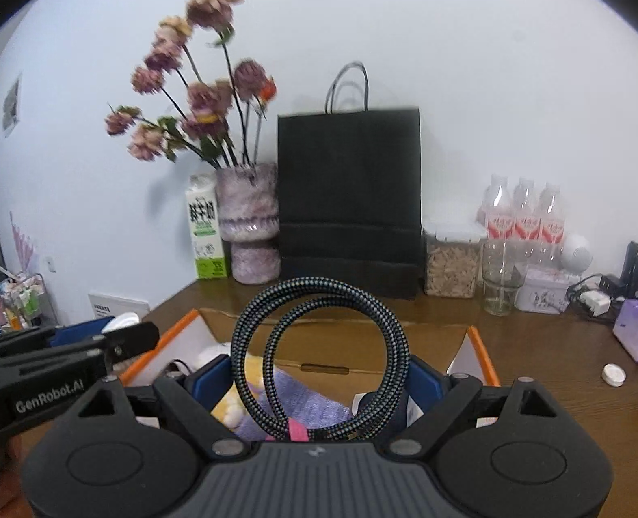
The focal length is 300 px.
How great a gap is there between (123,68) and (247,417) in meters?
0.993

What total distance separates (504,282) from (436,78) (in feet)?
1.310

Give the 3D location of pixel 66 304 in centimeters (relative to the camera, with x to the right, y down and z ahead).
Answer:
(-129.2, 19.6, 112.9)

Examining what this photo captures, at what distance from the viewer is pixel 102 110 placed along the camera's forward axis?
0.706 metres

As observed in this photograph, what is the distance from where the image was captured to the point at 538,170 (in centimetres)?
46.6

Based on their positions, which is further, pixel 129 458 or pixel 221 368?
pixel 221 368

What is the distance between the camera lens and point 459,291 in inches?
19.40

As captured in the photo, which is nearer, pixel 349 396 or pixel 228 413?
pixel 228 413

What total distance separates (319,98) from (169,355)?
0.528m

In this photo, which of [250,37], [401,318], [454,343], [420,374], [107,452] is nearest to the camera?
[107,452]

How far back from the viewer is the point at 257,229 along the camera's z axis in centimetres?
56.0

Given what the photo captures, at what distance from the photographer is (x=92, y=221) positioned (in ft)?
2.840

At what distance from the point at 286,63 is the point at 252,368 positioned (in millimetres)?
588

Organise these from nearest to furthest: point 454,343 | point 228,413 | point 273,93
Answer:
1. point 228,413
2. point 454,343
3. point 273,93

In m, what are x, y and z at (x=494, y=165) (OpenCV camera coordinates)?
(0.339, -0.189, 0.497)

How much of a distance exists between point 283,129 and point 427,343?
414mm

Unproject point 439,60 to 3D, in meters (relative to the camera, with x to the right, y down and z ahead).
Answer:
(0.230, -0.392, 0.458)

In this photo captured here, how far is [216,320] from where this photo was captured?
355 mm

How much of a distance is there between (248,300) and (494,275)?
0.436m

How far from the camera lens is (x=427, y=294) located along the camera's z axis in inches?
20.26

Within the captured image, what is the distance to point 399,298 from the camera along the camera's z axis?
513 millimetres

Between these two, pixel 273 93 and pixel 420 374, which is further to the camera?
pixel 273 93

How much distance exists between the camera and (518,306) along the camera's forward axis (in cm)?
44.0
